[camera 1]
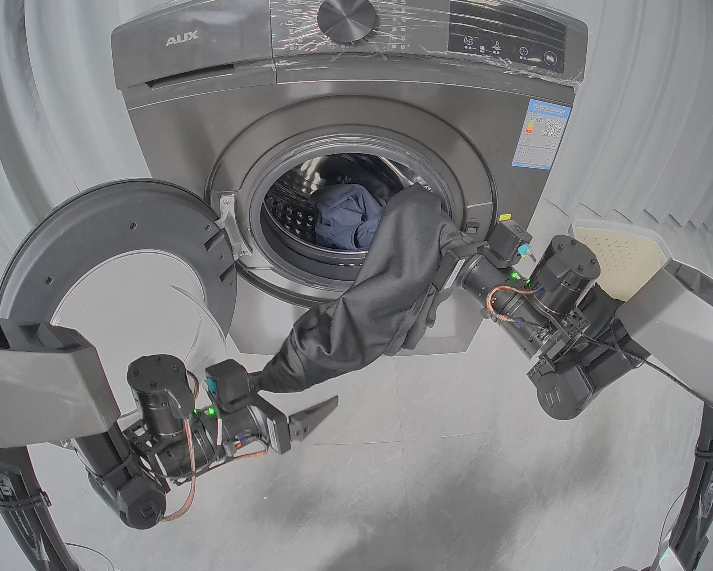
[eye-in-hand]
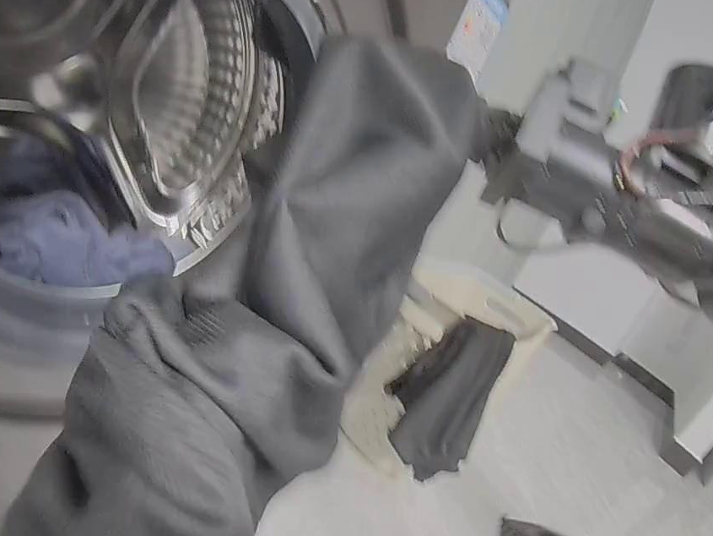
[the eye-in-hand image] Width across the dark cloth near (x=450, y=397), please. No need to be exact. 6 inches
